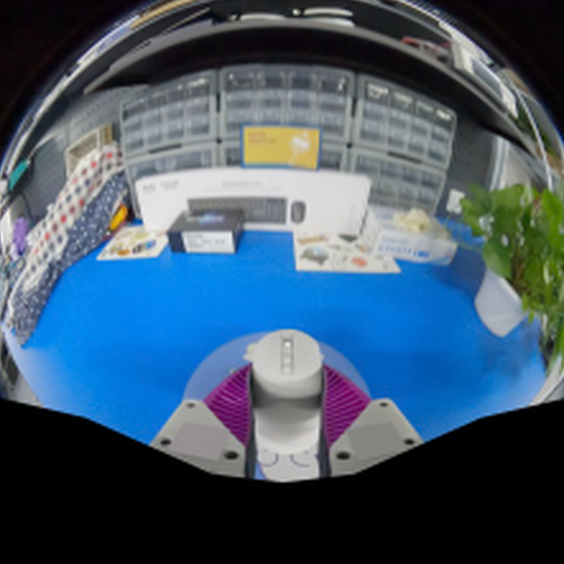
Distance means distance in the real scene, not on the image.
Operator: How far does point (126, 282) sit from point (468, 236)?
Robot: 100.9 centimeters
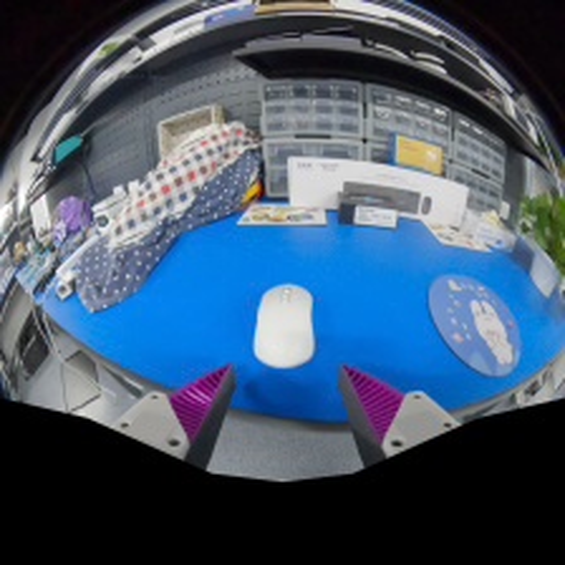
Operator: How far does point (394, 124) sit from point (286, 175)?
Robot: 35.7 centimeters
